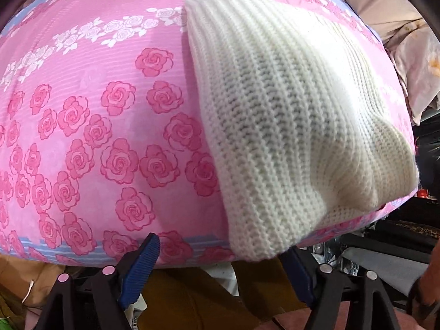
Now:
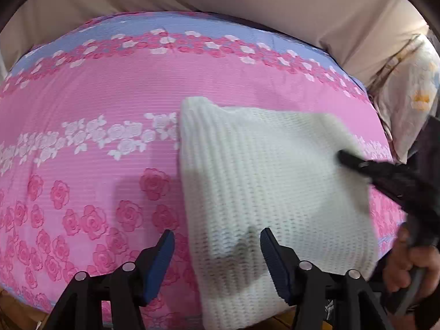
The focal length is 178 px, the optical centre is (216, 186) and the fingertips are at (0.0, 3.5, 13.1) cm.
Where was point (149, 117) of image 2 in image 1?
[152, 11]
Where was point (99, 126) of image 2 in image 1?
[94, 26]
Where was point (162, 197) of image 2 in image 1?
[162, 73]
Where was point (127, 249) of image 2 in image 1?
[110, 138]
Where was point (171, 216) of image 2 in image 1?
[173, 92]
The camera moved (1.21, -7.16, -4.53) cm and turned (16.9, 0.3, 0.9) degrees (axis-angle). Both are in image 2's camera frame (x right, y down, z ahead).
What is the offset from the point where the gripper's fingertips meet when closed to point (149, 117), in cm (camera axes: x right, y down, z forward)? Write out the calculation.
Same point in image 1: (152, 11)
Lens distortion: too large to triangulate
Depth ≈ 22.6 cm
Right of the camera ≈ -9.4 cm
Down from the camera ≈ -9.8 cm
Offset = (right, down, depth) - fingertips = (-9.4, -9.8, 22.6) - (0.0, 3.5, 13.1) = (-9.4, -13.3, 9.5) cm
Is that point where the fingertips would close? no
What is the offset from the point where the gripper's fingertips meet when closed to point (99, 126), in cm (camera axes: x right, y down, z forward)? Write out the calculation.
Same point in image 1: (94, 26)
Lens distortion: too large to triangulate
Depth ≈ 20.6 cm
Right of the camera ≈ -16.9 cm
Down from the camera ≈ -8.7 cm
Offset = (right, down, depth) - fingertips = (-16.9, -8.7, 20.6) - (0.0, 3.5, 13.1) = (-16.9, -12.2, 7.5) cm
Is that point where the fingertips would close? no
